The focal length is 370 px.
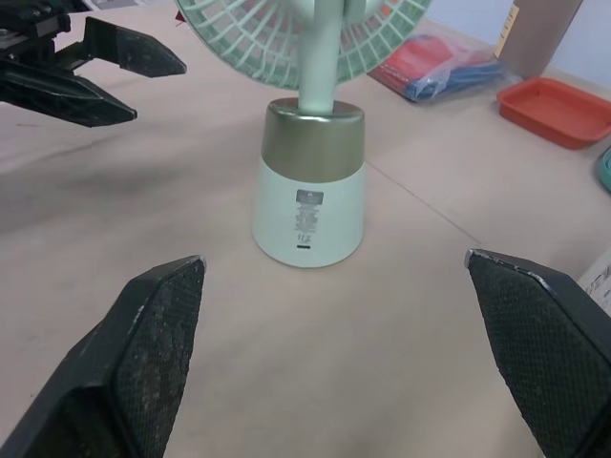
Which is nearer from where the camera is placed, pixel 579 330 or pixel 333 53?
pixel 579 330

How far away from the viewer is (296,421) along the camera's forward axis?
18.6 cm

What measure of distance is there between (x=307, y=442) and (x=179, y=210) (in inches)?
7.28

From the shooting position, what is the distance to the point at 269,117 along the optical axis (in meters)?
0.211

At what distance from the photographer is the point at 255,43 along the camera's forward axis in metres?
0.199

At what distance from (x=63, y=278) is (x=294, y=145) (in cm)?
16.8

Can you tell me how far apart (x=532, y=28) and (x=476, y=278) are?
51.7cm

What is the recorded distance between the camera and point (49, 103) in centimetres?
19.9

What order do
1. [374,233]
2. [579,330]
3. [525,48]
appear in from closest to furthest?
[579,330], [374,233], [525,48]

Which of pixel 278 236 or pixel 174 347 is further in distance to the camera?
pixel 278 236

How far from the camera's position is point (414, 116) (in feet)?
1.348

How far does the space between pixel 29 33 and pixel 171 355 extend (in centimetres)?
23.8

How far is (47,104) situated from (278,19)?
0.435 ft

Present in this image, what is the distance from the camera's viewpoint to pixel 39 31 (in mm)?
219

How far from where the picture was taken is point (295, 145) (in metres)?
0.205

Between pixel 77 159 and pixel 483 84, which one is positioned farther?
pixel 483 84

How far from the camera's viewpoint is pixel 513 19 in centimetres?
47.7

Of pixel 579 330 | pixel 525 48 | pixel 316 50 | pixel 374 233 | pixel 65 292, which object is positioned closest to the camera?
pixel 579 330

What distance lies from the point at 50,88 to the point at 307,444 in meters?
0.226

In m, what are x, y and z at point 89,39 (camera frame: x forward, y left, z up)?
(0.258, 0.153, 0.134)

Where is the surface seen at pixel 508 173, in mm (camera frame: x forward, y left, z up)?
(346, -188, 54)

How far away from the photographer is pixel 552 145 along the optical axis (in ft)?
1.271

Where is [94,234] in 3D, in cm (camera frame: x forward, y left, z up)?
(26.0, 14.9, -0.2)
